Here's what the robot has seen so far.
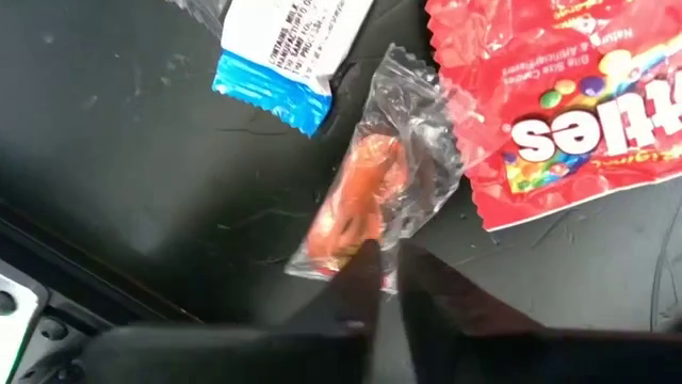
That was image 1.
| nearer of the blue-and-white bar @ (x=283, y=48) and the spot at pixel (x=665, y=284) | The blue-and-white bar @ (x=283, y=48) |
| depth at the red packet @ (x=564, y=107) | 0.081 m |
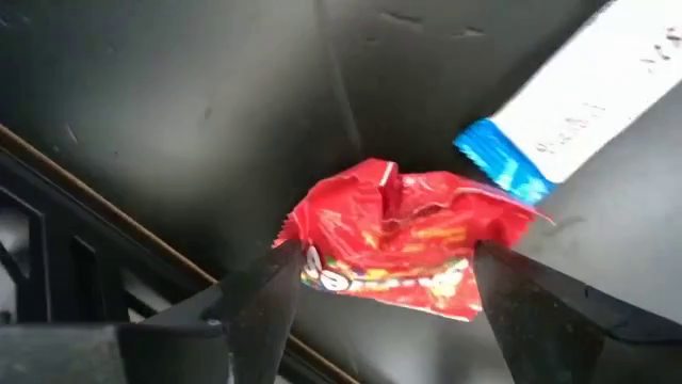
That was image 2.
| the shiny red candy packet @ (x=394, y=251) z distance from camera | 0.105 m |
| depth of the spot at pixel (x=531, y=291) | 0.075 m |
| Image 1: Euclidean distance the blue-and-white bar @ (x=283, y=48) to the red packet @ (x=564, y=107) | 0.070 m |
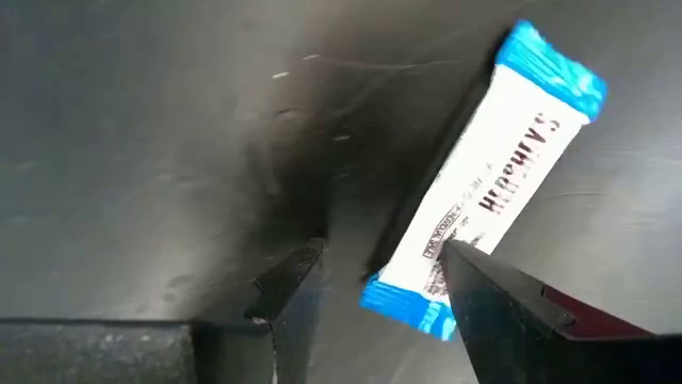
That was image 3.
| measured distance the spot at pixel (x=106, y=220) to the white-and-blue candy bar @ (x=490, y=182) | 0.124 m |
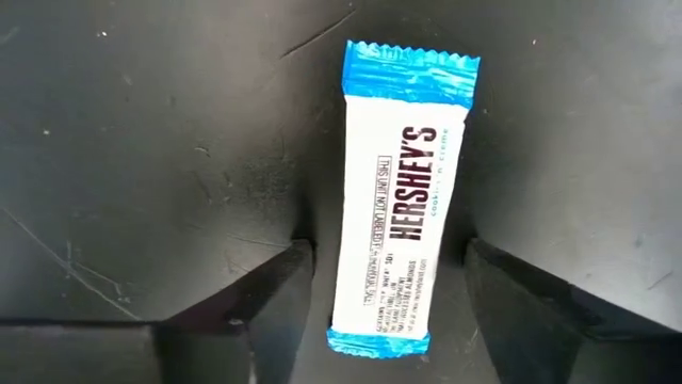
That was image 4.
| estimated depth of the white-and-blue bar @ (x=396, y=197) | 0.089 m |
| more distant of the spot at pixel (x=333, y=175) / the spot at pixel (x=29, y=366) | The spot at pixel (x=333, y=175) |
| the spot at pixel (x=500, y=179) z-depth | 0.094 m |
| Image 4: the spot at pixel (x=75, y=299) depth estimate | 0.109 m |
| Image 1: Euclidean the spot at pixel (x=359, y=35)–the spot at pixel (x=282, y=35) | 0.021 m |
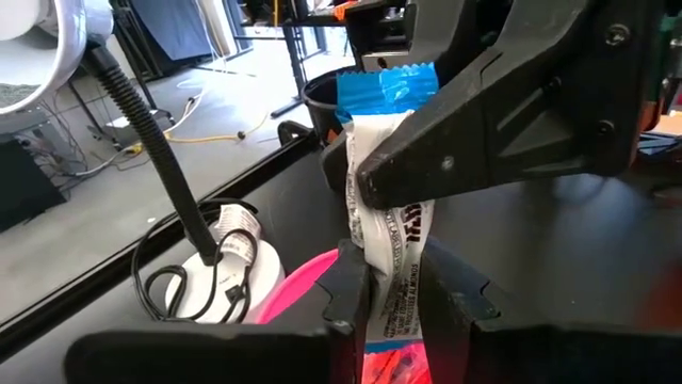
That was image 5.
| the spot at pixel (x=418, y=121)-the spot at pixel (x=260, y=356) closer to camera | The spot at pixel (x=260, y=356) |
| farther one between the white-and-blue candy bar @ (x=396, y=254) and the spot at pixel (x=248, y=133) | The spot at pixel (x=248, y=133) |
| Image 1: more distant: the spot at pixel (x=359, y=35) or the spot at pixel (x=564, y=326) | The spot at pixel (x=564, y=326) |
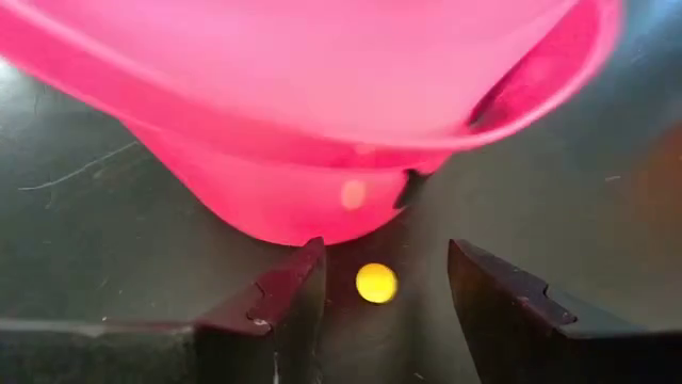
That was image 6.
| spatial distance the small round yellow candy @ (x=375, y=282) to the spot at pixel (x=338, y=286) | 0.014 m |
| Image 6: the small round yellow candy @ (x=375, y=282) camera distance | 0.127 m |
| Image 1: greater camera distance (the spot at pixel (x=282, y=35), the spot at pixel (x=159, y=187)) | The spot at pixel (x=159, y=187) |
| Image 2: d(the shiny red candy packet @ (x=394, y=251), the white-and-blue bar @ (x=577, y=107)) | 0.070 m |
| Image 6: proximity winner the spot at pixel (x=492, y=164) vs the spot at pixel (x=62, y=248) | The spot at pixel (x=62, y=248) |
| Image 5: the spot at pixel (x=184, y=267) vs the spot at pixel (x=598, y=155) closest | The spot at pixel (x=598, y=155) |
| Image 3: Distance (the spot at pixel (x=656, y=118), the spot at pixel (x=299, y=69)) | 0.112 m |
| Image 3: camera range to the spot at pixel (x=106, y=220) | 0.111 m |
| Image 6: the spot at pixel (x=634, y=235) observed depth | 0.149 m |
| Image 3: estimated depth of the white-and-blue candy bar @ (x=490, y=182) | 0.108 m |
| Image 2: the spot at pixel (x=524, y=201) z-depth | 0.113 m |
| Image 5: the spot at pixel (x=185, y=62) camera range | 4.683 m |
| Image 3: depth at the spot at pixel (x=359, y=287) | 0.122 m |
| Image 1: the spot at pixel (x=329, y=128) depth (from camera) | 0.103 m |
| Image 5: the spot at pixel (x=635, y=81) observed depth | 0.085 m |
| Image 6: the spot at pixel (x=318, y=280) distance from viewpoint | 0.089 m |
